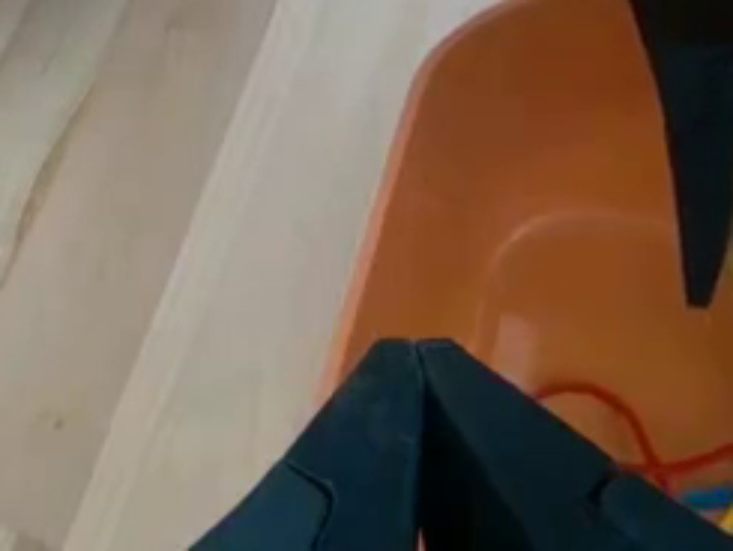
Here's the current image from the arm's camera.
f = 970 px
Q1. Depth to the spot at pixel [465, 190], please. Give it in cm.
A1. approx. 22.4 cm

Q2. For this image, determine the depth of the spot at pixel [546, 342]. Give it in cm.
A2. approx. 24.8 cm

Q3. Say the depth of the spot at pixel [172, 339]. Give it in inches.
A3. approx. 10.2 in

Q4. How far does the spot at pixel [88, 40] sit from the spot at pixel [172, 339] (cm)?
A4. approx. 10.5 cm

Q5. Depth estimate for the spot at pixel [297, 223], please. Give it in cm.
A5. approx. 26.8 cm

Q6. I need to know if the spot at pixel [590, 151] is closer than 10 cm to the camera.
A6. no

